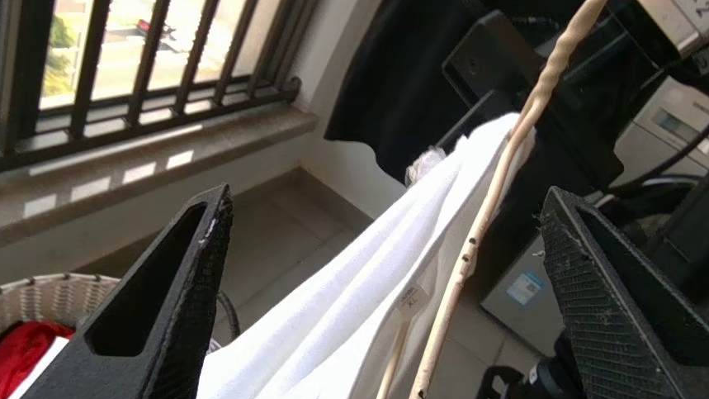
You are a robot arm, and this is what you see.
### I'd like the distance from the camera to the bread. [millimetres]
I'd need a view that shows the bread, and this one doesn't.

